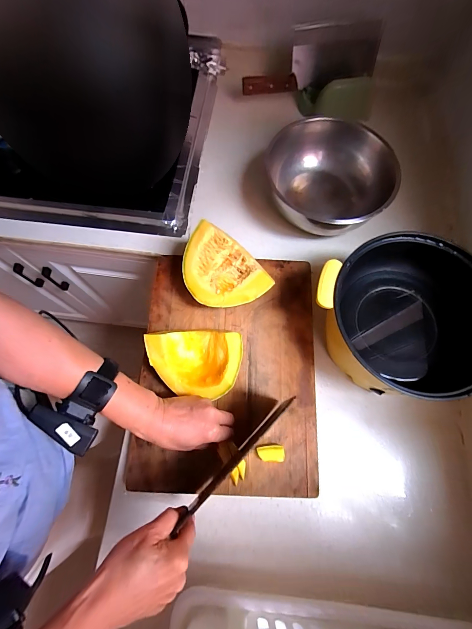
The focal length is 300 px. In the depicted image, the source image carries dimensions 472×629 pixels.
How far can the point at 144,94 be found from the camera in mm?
689

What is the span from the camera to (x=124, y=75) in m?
0.670

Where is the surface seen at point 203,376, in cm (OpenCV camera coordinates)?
(-4.7, 9.2, 44.2)

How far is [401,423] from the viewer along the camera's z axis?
0.472 m

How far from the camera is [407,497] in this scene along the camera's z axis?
1.458 feet

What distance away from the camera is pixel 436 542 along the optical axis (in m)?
0.421

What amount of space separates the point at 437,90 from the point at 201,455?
0.922 metres

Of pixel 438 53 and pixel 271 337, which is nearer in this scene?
pixel 271 337

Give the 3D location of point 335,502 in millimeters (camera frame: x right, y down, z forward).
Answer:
(150, 281, 441)

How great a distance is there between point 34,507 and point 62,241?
17.46 inches

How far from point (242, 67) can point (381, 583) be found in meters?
0.992

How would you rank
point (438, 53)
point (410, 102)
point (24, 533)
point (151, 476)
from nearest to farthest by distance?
point (24, 533) < point (151, 476) < point (438, 53) < point (410, 102)

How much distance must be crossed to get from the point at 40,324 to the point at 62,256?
428 millimetres

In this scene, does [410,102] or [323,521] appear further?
[410,102]

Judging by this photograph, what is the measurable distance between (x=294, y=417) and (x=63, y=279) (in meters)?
0.673

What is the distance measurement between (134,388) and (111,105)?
0.699m

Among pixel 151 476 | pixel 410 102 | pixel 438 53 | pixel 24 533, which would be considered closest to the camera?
pixel 24 533

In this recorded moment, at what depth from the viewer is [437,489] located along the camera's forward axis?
0.447m

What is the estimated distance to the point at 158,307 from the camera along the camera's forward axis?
504mm

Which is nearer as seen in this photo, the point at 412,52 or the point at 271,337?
the point at 271,337

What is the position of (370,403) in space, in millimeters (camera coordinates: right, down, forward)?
(217, 144, 475)

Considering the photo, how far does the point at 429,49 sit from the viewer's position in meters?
0.629

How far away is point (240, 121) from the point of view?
0.653 meters
